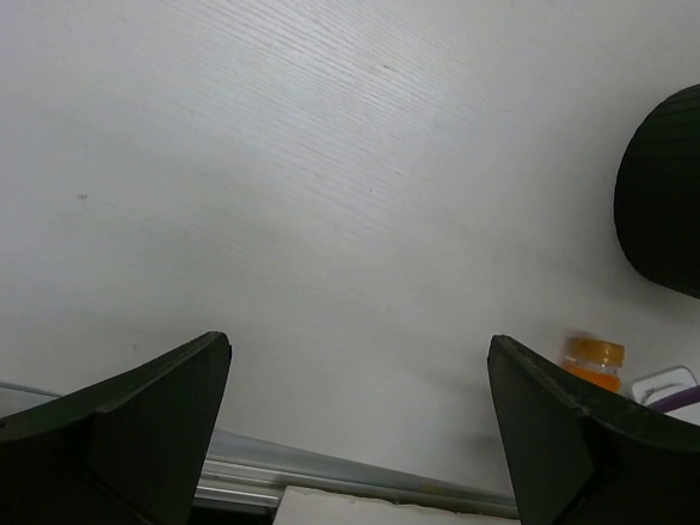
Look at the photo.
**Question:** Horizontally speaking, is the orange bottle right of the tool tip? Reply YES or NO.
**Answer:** YES.

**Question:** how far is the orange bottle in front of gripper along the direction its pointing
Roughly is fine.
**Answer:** Approximately 13 centimetres.

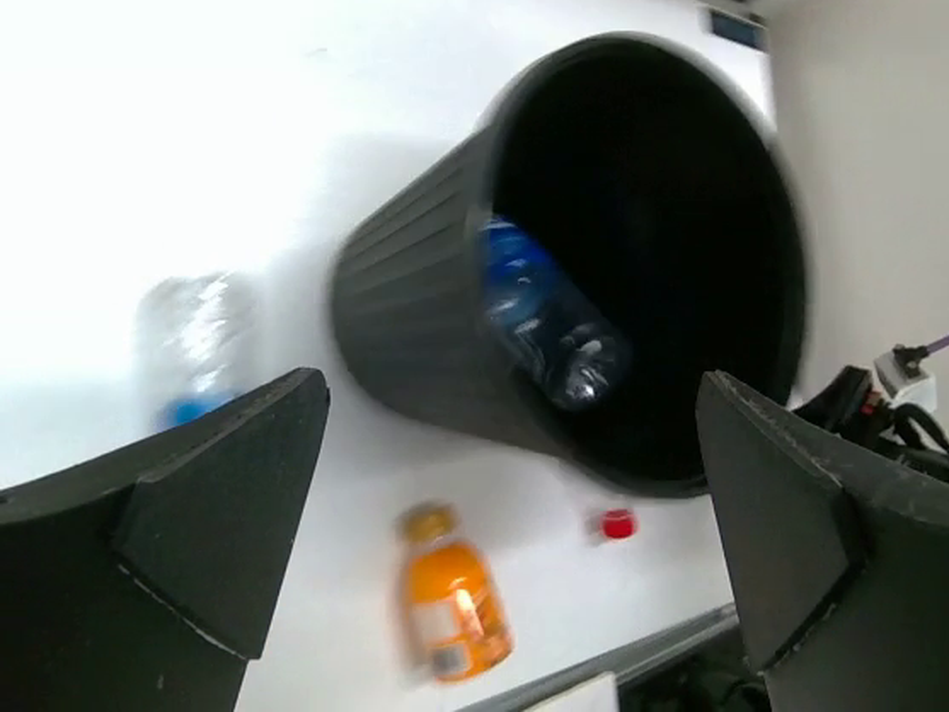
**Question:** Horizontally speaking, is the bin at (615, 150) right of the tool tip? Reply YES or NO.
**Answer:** YES.

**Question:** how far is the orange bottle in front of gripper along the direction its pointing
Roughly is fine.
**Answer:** Approximately 6 centimetres.

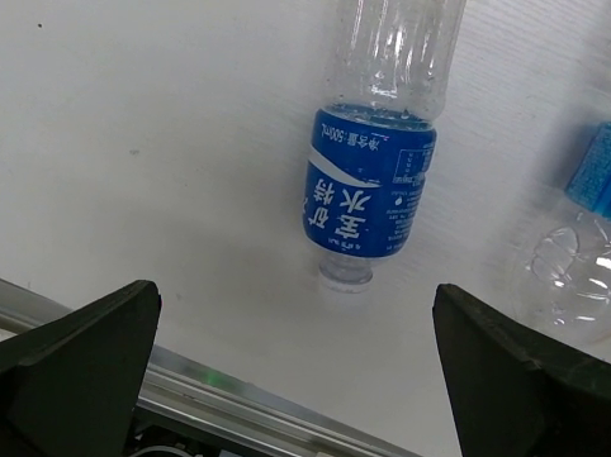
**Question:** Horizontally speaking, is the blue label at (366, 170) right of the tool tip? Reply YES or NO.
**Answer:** YES.

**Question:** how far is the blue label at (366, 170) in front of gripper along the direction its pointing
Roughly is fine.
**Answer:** Approximately 10 centimetres.

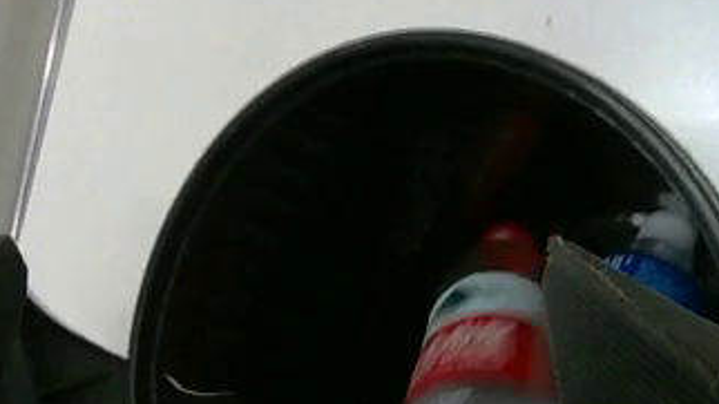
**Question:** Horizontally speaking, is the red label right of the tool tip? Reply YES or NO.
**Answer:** YES.

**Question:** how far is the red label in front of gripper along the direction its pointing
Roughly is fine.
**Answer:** Approximately 8 centimetres.

